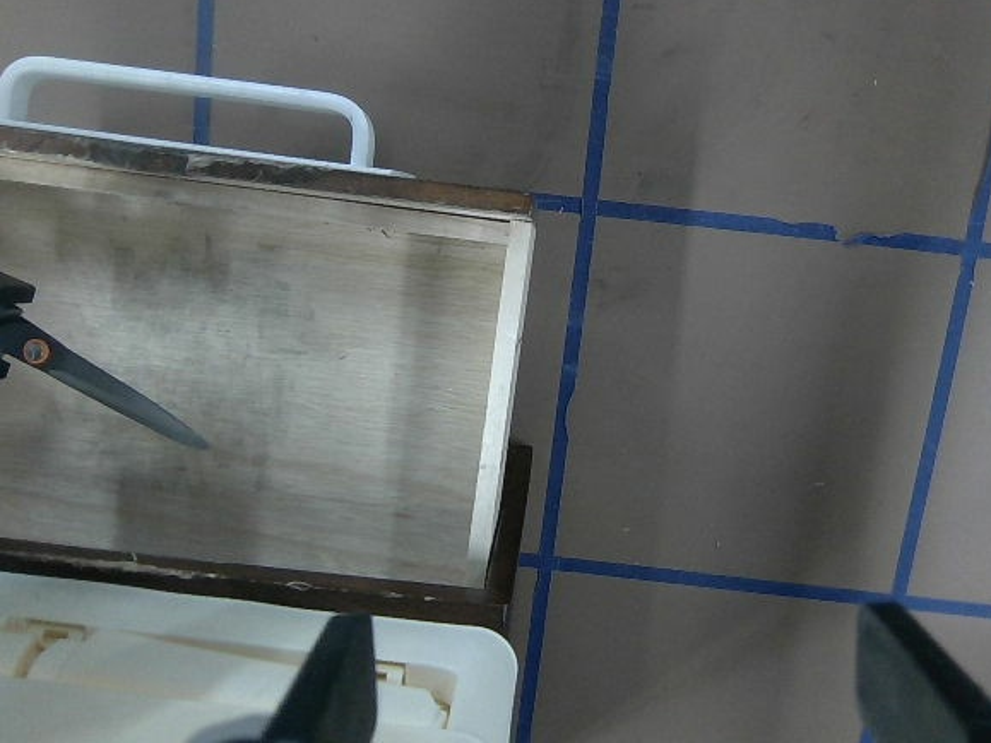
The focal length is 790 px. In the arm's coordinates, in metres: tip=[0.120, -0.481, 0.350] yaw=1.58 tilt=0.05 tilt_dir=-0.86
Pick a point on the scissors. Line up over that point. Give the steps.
Scissors: pixel (28, 344)
Spot straight below the gripper: (592, 353)
Error right in the picture ≈ -0.221 m
Error up in the picture ≈ 0.038 m
Picture right, in the arm's axes = (cos(yaw), sin(yaw)) = (cos(1.58), sin(1.58)) = (-0.009, 1.000)
Picture up, in the arm's axes = (-sin(yaw), cos(yaw)) = (-1.000, -0.009)
Move = error right × picture right + error up × picture up = -0.221 × (-0.009, 1.000) + 0.038 × (-1.000, -0.009) = (-0.036, -0.221) m
New position = tip + move = (0.120, -0.481) + (-0.036, -0.221) = (0.084, -0.702) m
Distance to move = √((-0.036)² + (-0.221)²) = 0.224 m
Lined up before the move (within 0.02 m)? 0.224 ≥ 0.02, so no
